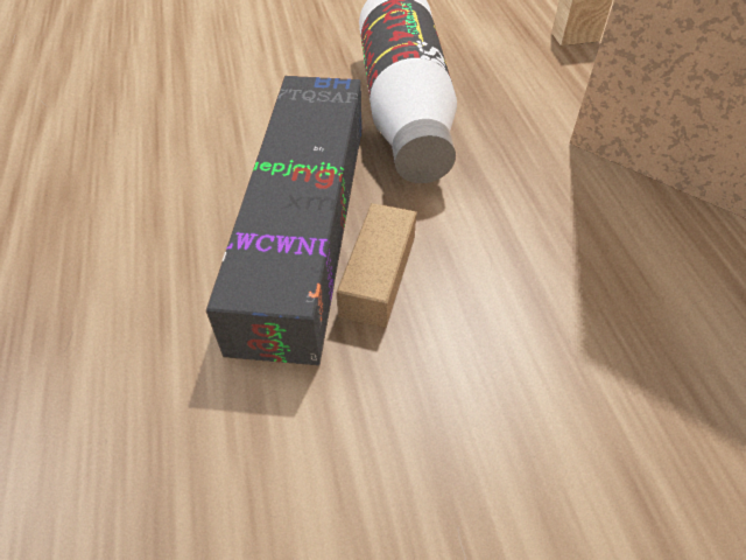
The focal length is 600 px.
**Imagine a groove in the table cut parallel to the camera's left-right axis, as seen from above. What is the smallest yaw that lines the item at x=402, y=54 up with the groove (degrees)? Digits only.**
85

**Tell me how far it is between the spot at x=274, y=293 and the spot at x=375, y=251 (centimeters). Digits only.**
5

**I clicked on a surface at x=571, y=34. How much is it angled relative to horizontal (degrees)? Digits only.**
90

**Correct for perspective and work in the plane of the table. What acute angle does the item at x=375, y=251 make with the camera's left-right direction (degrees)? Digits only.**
75

